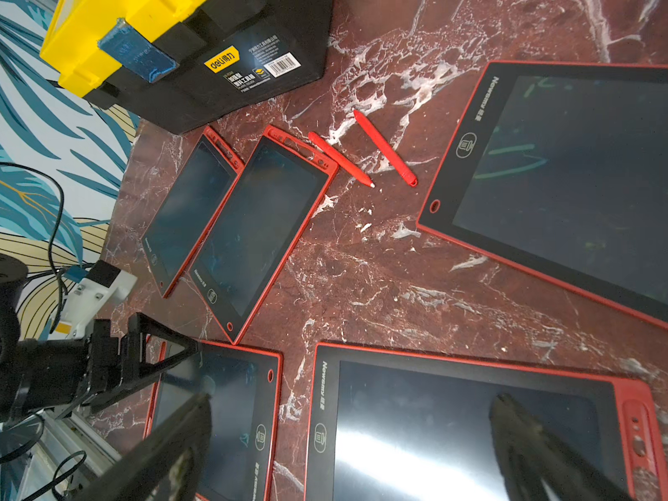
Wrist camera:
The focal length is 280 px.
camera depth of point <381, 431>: 217 mm.
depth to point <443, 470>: 189 mm.
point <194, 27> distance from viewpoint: 284 mm.
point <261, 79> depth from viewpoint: 350 mm.
